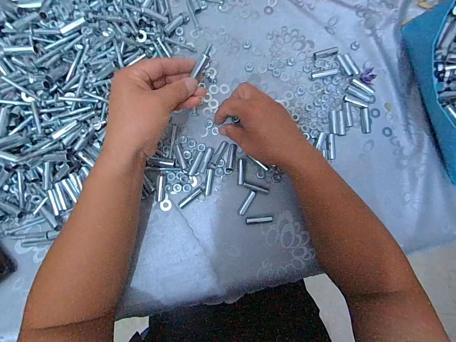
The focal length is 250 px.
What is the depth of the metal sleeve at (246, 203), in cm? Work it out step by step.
Opposite edges: (254, 191), (239, 214)
True span ≈ 4.1 cm
Apparent span = √((254 − 239)² + (214 − 191)²) = 27 px
Depth = focal length × true span / apparent span = 250 × 4.1 / 27 = 38.0 cm
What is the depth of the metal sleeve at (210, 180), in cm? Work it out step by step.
Opposite edges: (211, 168), (207, 195)
True span ≈ 4.1 cm
Apparent span = √((211 − 207)² + (195 − 168)²) = 27 px
Depth = focal length × true span / apparent span = 250 × 4.1 / 27 = 38.0 cm
